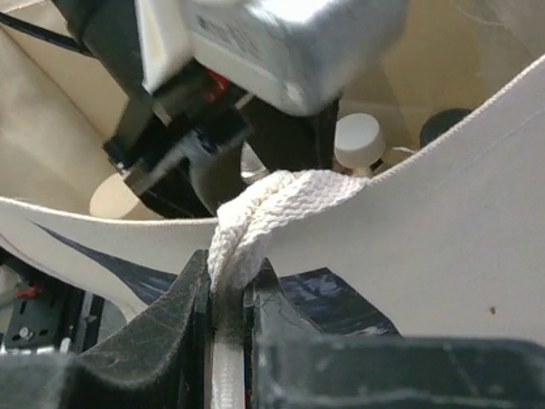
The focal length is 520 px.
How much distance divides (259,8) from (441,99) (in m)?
0.24

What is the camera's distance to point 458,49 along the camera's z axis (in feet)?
0.94

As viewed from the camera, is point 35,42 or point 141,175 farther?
point 35,42

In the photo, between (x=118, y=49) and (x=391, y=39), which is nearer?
(x=391, y=39)

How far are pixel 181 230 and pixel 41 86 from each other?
273 millimetres

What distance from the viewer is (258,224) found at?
0.378ft

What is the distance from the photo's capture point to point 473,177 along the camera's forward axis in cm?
14.9

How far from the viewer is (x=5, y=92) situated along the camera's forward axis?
34.6 cm

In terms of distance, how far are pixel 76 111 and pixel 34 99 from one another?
0.04 meters

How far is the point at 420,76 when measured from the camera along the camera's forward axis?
1.029 ft

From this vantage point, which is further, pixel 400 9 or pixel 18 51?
pixel 18 51

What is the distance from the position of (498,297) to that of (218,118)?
5.41 inches

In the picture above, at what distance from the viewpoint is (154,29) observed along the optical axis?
131 mm

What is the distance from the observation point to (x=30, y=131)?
0.36m

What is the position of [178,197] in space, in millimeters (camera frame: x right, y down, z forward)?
(-42, -3, 227)

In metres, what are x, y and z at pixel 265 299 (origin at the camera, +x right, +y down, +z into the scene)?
(-0.001, 0.019, 0.104)

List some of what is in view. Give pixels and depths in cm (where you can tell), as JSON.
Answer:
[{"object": "white cap", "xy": [358, 137], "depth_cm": 30.9}, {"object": "dark cap", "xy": [443, 127]}]

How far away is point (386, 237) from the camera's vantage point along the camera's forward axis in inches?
6.20
